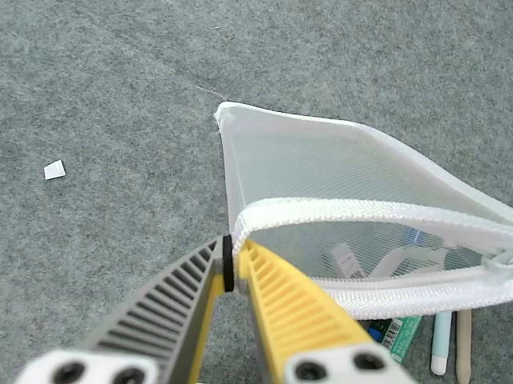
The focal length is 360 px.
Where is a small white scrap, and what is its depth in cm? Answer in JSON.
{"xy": [54, 169], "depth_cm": 27.6}
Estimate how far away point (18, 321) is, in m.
0.256
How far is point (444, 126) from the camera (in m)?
0.330
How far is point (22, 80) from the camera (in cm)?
28.4
